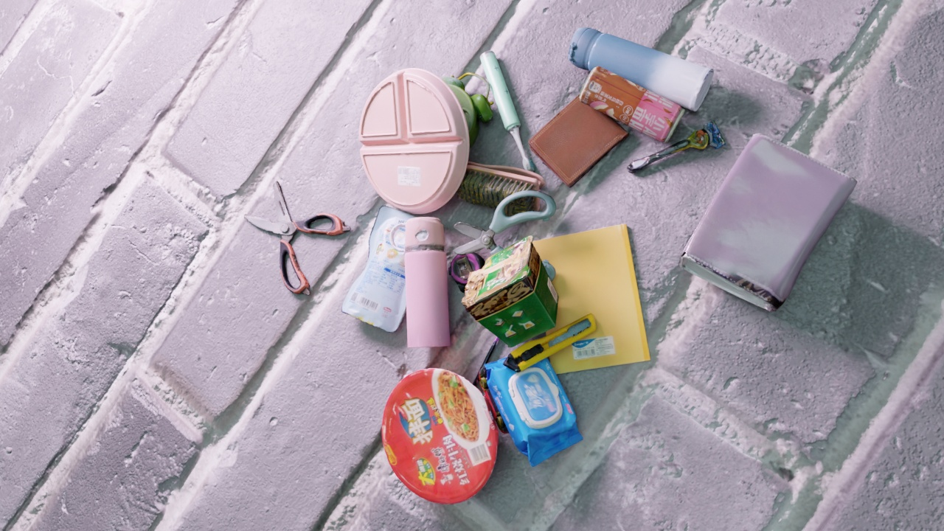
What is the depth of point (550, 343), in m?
0.954
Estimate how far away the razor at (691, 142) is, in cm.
100.0
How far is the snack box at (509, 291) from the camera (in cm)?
96.8
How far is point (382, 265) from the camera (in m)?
1.077
